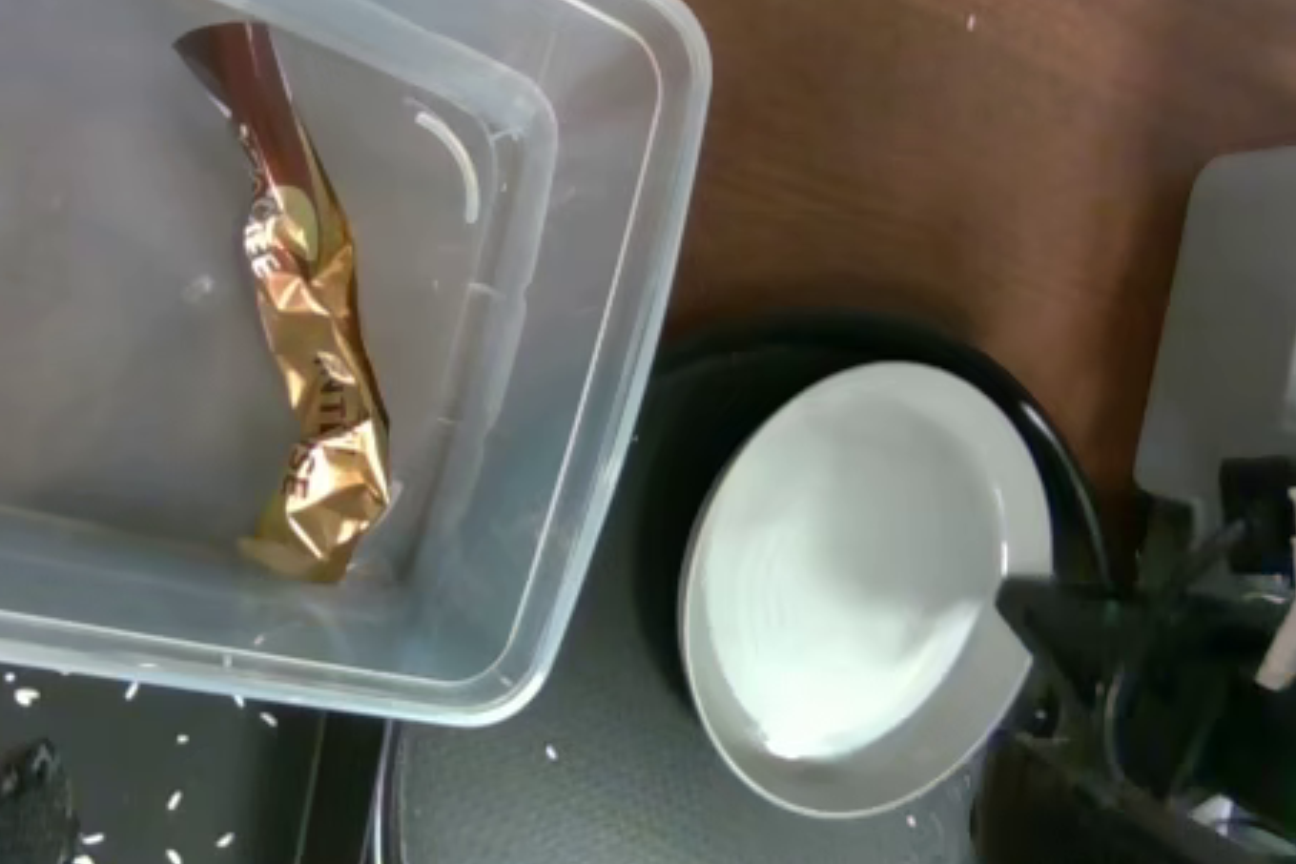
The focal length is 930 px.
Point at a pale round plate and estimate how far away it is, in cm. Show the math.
Position in the image: (876, 513)
Edges: (812, 812), (914, 363)
Apparent span = sqrt((914 - 812)^2 + (812 - 363)^2) = 460 px
True span ≈ 19.0 cm
Depth = focal length * true span / apparent span = 930 * 19.0 / 460 = 38.4 cm
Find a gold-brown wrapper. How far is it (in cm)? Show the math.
Position in the image: (330, 502)
Edges: (256, 23), (327, 582)
Apparent span = sqrt((327 - 256)^2 + (582 - 23)^2) = 563 px
True span ≈ 15.8 cm
Depth = focal length * true span / apparent span = 930 * 15.8 / 563 = 26.1 cm
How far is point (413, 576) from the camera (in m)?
0.318
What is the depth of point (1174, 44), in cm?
44.8
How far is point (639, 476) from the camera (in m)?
0.351
